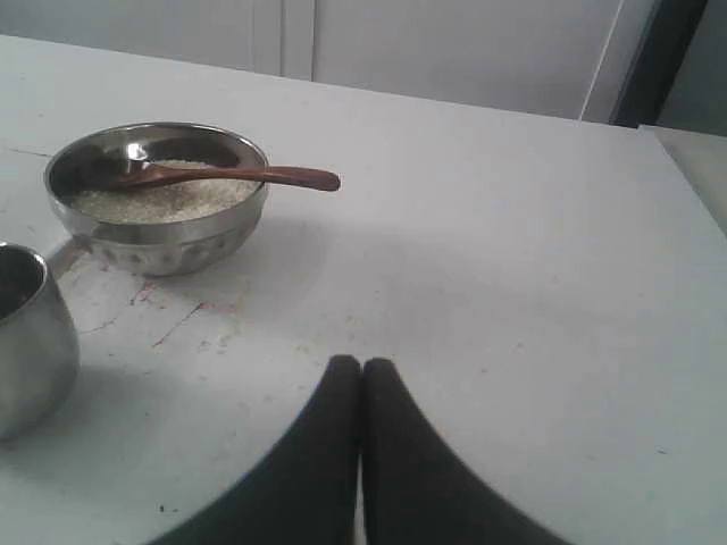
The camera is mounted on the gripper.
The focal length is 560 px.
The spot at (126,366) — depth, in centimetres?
33.6

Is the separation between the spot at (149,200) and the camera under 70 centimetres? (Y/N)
Y

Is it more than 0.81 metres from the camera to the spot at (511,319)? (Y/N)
N

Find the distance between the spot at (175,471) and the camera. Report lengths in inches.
11.2

